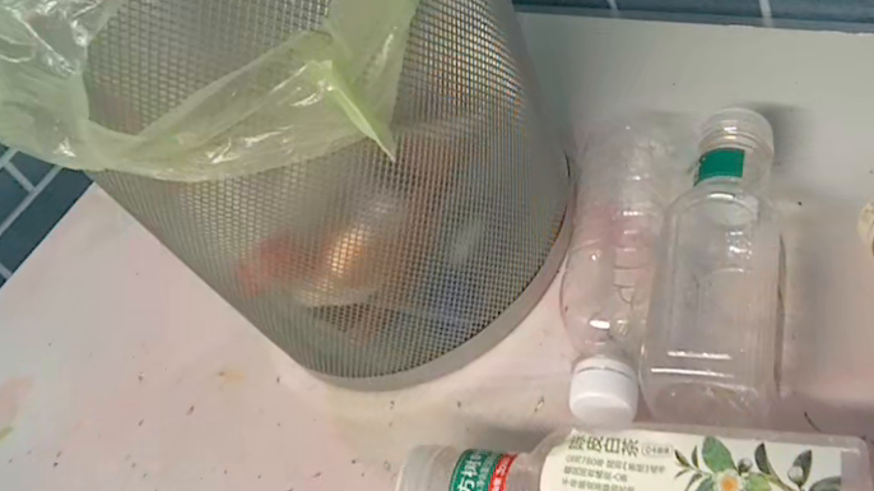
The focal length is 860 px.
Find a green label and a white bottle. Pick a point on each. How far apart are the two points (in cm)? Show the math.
Green label: pixel (478, 487), depth ≈ 38.1 cm
White bottle: pixel (707, 338), depth ≈ 38.5 cm
Difference in the image plane ≈ 11.9 cm
Depth difference = 38.5 − 38.1 = 0.4 cm
Total distance = √(difference in the image plane² + depth difference²) = √(11.9² + 0.4²) = 11.9 cm
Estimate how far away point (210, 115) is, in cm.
32.4
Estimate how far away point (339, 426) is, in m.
0.495
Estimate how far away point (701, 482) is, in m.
0.339
